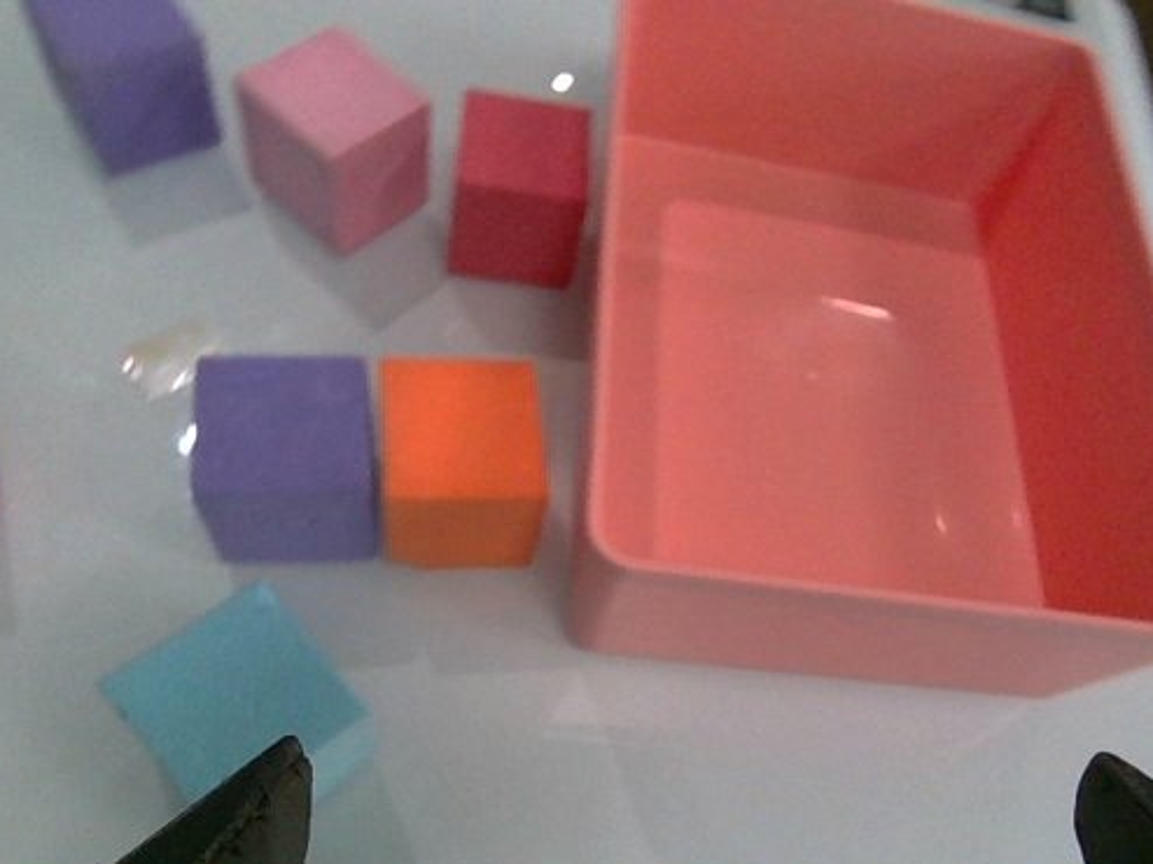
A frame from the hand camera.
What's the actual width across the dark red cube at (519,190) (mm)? About 56mm, judging by the image.
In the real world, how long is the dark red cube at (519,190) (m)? It's 0.079m long.
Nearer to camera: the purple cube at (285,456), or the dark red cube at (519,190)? The purple cube is closer.
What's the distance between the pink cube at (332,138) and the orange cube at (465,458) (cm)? Just about 16.4cm.
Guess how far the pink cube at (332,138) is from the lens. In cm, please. That's 38.2cm.
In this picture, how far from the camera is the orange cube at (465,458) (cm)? The orange cube at (465,458) sits about 32.6cm away.
